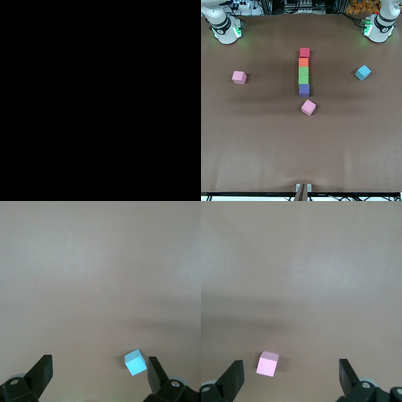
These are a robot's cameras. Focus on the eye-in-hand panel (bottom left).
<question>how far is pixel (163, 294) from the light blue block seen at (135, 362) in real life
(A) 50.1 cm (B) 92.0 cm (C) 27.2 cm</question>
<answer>(C)</answer>
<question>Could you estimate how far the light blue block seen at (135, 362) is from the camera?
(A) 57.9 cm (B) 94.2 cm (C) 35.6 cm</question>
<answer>(A)</answer>
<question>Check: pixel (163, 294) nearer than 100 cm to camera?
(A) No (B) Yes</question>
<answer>(B)</answer>
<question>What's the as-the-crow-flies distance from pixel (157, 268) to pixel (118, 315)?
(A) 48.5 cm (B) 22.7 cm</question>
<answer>(B)</answer>
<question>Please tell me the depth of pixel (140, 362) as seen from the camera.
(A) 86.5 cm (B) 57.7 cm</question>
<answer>(B)</answer>
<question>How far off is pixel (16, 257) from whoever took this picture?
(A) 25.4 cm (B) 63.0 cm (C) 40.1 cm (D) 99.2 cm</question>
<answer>(B)</answer>
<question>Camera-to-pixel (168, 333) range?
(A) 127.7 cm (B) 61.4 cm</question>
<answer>(B)</answer>
